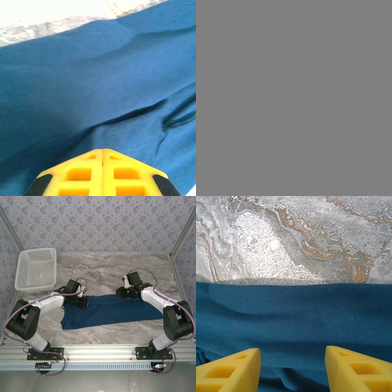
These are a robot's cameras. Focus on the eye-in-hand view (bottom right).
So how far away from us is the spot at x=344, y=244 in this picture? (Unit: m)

Roughly 0.152 m

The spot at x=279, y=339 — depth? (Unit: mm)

Roughly 160 mm

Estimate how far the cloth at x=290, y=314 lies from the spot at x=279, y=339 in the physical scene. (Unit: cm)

Roughly 2.7 cm

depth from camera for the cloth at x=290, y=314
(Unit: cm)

Roughly 16.0 cm

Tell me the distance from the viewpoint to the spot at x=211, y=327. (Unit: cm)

Roughly 17.6 cm

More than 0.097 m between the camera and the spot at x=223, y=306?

Yep

